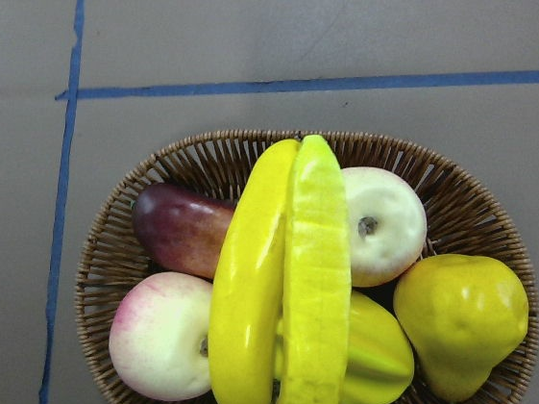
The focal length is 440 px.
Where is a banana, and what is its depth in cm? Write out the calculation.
Position in the image: (317, 262)
Endpoints: (283, 281), (349, 286)
Size in the image = √((349 - 283)² + (286 - 281)²) = 66 px
True size ≈ 3.4 cm
Distance = focal length · true size / size in the image = 440 · 3.4 / 66 = 22.7 cm
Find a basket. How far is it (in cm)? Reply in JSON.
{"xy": [469, 223], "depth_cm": 30.3}
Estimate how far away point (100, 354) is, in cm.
32.3
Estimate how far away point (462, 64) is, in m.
0.348
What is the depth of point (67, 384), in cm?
36.5
